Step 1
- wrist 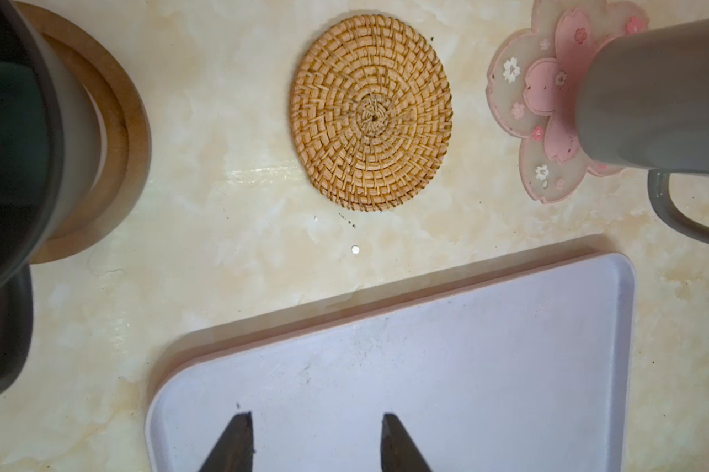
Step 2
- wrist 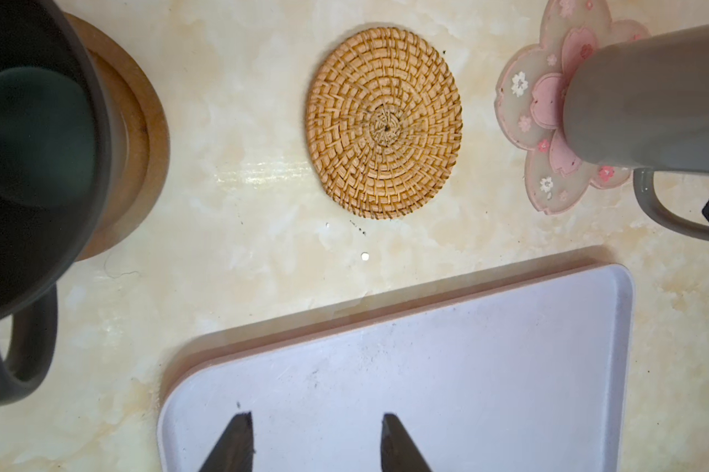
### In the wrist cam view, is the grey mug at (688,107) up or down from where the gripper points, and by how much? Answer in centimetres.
5.1 up

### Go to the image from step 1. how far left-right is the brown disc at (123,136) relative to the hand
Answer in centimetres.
9.1 to the left

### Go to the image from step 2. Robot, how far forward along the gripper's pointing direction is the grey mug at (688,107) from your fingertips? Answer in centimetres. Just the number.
13.0

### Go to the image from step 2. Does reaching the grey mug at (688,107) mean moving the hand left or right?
right

